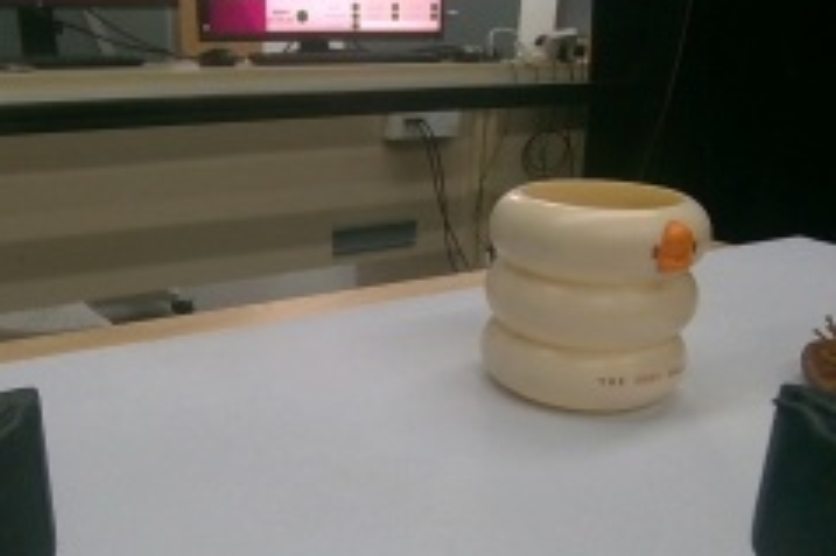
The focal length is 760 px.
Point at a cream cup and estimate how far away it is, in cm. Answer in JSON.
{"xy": [596, 298], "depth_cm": 34.7}
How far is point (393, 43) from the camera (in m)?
1.87
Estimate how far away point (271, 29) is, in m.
1.78
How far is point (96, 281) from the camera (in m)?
1.51
